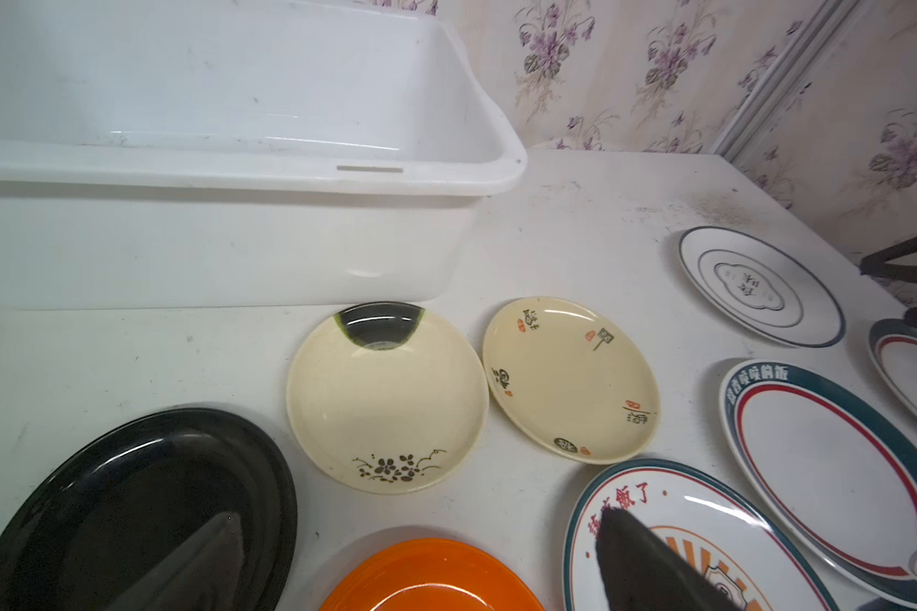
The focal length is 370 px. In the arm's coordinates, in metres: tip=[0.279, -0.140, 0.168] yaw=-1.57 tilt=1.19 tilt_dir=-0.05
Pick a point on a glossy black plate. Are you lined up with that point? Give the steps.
Glossy black plate: pixel (132, 510)
Where the gripper would land, going straight down: (383, 607)
Error right in the picture ≈ -0.149 m
Error up in the picture ≈ 0.044 m
Picture right, in the arm's axes = (cos(yaw), sin(yaw)) = (cos(-1.57), sin(-1.57)) = (0.001, -1.000)
Picture up, in the arm's axes = (-sin(yaw), cos(yaw)) = (1.000, 0.001)
Move = error right × picture right + error up × picture up = -0.149 × (0.001, -1.000) + 0.044 × (1.000, 0.001) = (0.044, 0.149) m
Target = tip + move = (0.279, -0.140) + (0.044, 0.149) = (0.323, 0.009) m
Length of the move = √(0.044² + 0.149²) = 0.155 m
Lined up (within 0.02 m)? 0.155 ≥ 0.02, so no
